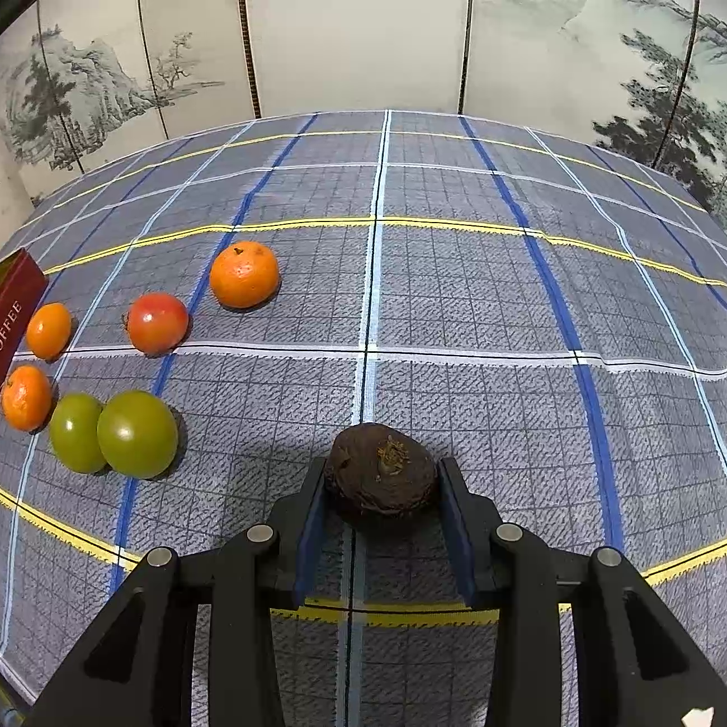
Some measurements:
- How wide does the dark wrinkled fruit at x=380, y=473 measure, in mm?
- Somewhere near 35 mm.
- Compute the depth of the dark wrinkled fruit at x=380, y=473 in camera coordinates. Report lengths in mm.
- Its depth is about 104 mm.
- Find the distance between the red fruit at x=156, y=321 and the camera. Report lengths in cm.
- It's about 14.1 cm away.
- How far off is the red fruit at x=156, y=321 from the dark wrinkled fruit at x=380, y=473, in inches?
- Somewhere around 5.1 in.
